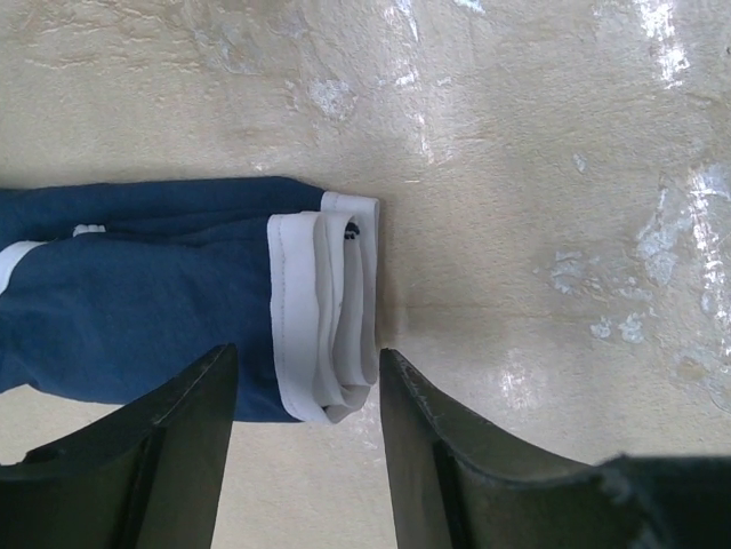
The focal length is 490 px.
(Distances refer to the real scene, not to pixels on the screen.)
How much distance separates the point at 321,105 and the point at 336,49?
0.053 feet

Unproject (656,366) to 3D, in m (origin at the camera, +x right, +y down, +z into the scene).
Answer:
(0.086, 0.027, 0.151)

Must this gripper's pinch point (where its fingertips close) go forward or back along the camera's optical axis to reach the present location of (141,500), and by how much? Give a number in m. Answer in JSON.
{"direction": "back", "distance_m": 0.079}

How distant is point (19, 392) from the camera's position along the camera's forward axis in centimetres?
21.9

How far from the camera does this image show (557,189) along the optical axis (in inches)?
5.60

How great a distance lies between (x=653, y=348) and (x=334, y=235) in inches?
3.92

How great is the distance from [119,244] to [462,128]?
4.35 inches

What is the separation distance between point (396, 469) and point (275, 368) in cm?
5.5

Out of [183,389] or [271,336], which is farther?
[271,336]

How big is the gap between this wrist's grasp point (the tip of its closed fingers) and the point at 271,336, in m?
0.01

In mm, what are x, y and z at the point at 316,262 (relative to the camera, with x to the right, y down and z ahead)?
(-14, -3, 140)

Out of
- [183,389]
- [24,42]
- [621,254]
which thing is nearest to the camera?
[183,389]

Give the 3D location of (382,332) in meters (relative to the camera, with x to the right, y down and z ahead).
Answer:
(0.005, 0.019, 0.168)

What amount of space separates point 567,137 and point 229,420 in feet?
0.39

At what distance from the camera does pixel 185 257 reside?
0.15 m

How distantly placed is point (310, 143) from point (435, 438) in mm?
103

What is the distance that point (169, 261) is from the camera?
0.487 feet

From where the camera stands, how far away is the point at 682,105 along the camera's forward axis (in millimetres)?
130

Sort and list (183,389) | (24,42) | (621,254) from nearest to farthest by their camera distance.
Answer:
(183,389) < (621,254) < (24,42)

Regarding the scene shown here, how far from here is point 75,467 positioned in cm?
6.1

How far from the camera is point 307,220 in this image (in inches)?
5.47

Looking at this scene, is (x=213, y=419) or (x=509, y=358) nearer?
(x=213, y=419)

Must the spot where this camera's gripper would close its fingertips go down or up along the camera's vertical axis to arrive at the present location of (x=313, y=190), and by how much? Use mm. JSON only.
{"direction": "up", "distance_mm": 51}

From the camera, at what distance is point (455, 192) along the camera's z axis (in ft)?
0.49

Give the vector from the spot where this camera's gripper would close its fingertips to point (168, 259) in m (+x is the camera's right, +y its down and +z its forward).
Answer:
(-0.043, -0.030, 0.001)

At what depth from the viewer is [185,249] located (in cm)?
14.7
